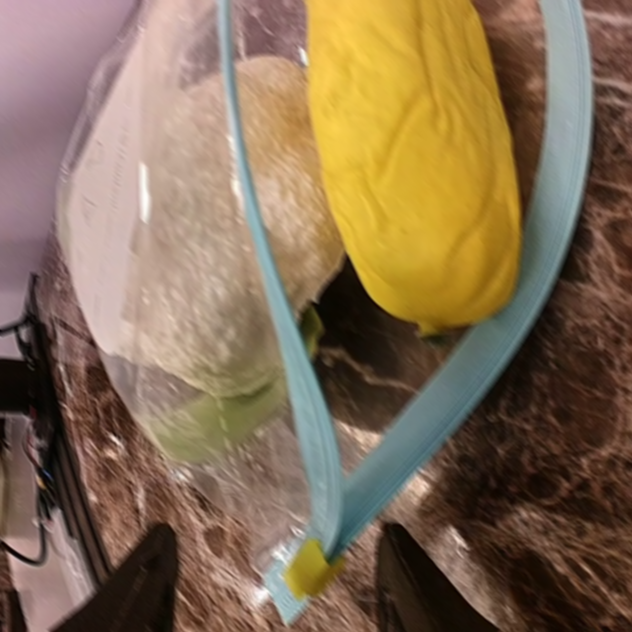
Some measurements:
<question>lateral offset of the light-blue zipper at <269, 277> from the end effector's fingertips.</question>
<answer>0.2 centimeters left.</answer>
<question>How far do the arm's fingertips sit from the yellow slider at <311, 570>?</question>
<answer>Roughly 1.0 centimeters.</answer>
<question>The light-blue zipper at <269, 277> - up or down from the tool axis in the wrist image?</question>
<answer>Up.</answer>
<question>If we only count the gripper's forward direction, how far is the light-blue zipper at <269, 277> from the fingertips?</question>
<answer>Roughly 2.8 centimeters.</answer>
